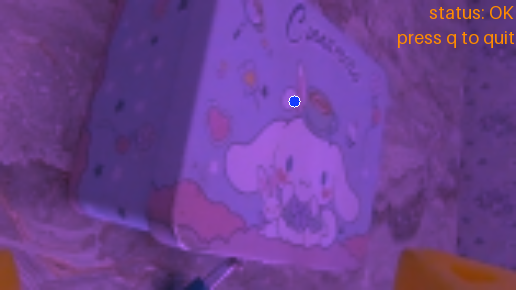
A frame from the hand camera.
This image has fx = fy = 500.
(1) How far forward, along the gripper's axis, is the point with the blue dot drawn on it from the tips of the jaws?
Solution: 15.1 centimetres
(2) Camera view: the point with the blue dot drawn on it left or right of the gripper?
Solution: right
